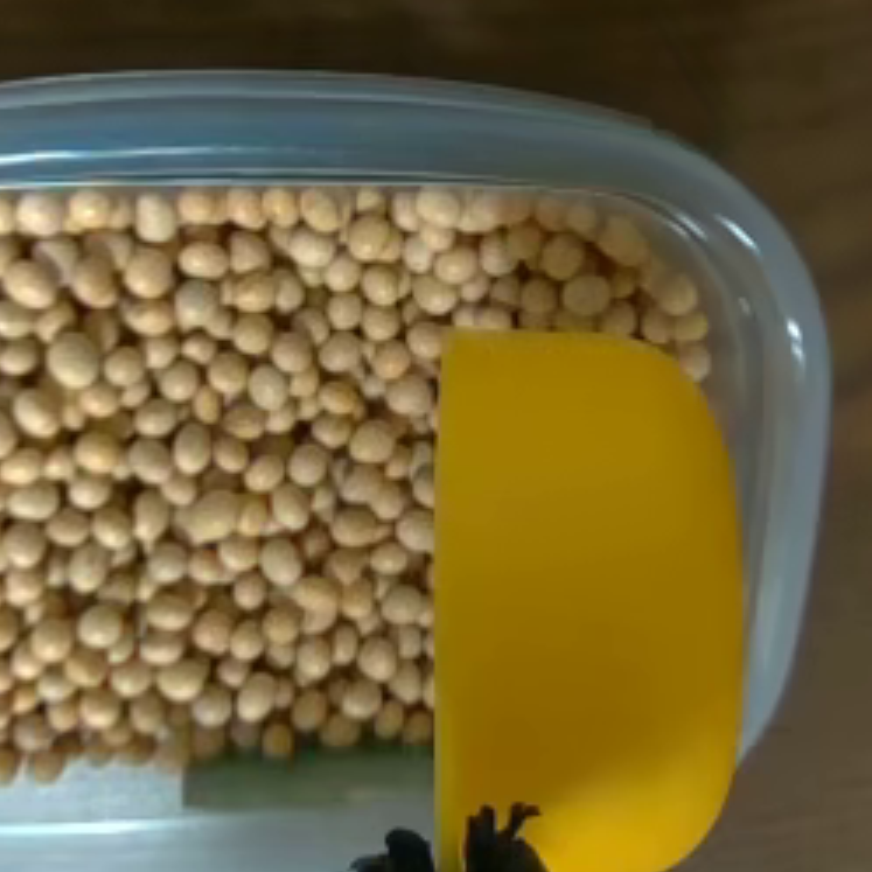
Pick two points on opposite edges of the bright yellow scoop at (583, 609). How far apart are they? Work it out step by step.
Real size ≈ 3.2 cm
Opposite edges: (436, 609), (740, 609)
Size in the image = 740 - 436 = 304 px
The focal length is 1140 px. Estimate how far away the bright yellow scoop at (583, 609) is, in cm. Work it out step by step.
Distance from the camera = focal length * real size / size in the image = 1140 * 3.2 / 304 = 12.0 cm
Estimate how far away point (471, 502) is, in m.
0.12
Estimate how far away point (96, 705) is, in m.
0.19
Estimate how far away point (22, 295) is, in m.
0.16
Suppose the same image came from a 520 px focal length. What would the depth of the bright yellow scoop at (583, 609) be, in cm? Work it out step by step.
Distance from the camera = focal length * real size / size in the image = 520 * 3.2 / 304 = 5.5 cm
